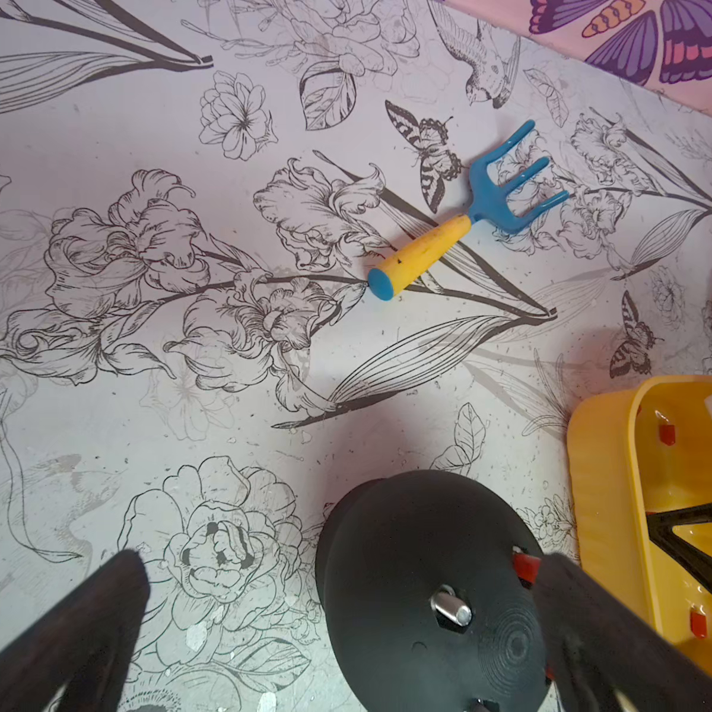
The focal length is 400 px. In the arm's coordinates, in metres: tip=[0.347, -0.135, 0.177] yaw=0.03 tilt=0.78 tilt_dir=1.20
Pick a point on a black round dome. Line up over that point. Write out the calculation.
Black round dome: pixel (419, 532)
Going straight down, the gripper lands at: (246, 499)
Offset right in the image ≈ 0.064 m
Offset up in the image ≈ -0.008 m
Image right, in the arm's axes = (cos(yaw), sin(yaw)) = (cos(0.03), sin(0.03)) = (1.000, 0.030)
Image up, in the arm's axes = (-sin(yaw), cos(yaw)) = (-0.030, 1.000)
Move = offset right × image right + offset up × image up = 0.064 × (1.000, 0.030) + (-0.008) × (-0.030, 1.000) = (0.064, -0.006) m
New position = tip + move = (0.347, -0.135) + (0.064, -0.006) = (0.411, -0.141) m
Length of the move = √(0.064² + (-0.006)²) = 0.064 m
Already lined up (within 0.02 m)? 0.064 ≥ 0.02, so no
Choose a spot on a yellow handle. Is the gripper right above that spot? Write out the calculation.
Yellow handle: pixel (415, 258)
Going straight down, the gripper lands at: (246, 499)
Offset right in the image ≈ 0.112 m
Offset up in the image ≈ 0.157 m
Image right, in the arm's axes = (cos(yaw), sin(yaw)) = (cos(0.03), sin(0.03)) = (1.000, 0.030)
Image up, in the arm's axes = (-sin(yaw), cos(yaw)) = (-0.030, 1.000)
Move = offset right × image right + offset up × image up = 0.112 × (1.000, 0.030) + 0.157 × (-0.030, 1.000) = (0.107, 0.160) m
New position = tip + move = (0.347, -0.135) + (0.107, 0.160) = (0.454, 0.025) m
Length of the move = √(0.107² + 0.160²) = 0.192 m
Lined up (within 0.02 m)? 0.192 ≥ 0.02, so no
